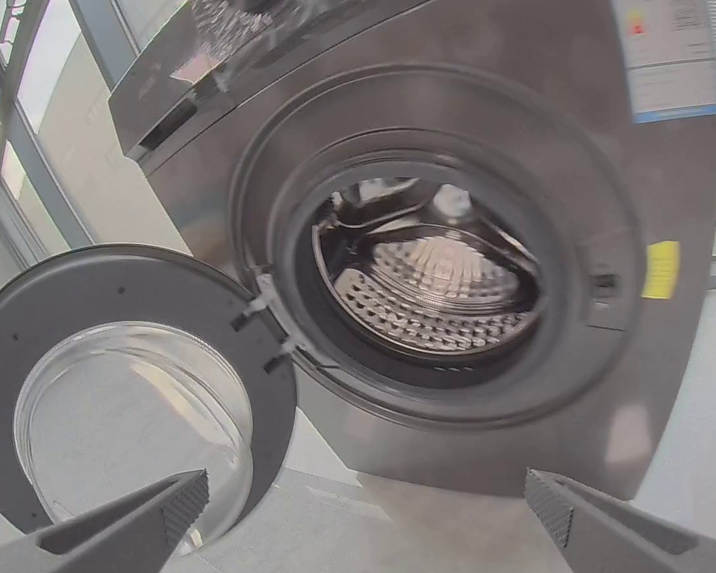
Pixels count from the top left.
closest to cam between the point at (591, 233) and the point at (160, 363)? the point at (591, 233)
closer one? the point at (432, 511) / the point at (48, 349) the point at (48, 349)
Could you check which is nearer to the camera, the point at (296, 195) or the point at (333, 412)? the point at (296, 195)
